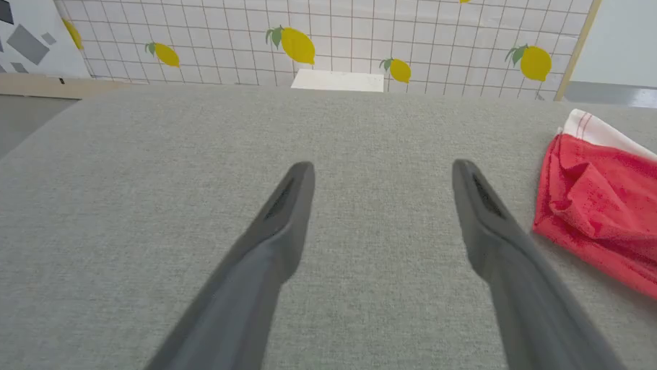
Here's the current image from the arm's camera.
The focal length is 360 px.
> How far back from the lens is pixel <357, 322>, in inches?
The camera is 7.4 in from pixel <357, 322>.
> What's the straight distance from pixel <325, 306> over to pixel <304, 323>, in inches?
My estimate is 0.5 in.
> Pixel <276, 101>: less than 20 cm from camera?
No.
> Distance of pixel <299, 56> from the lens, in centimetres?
Maybe 85.1 cm.
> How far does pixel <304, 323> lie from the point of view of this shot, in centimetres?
19.0 cm, roughly.
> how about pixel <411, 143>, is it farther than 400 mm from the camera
No.
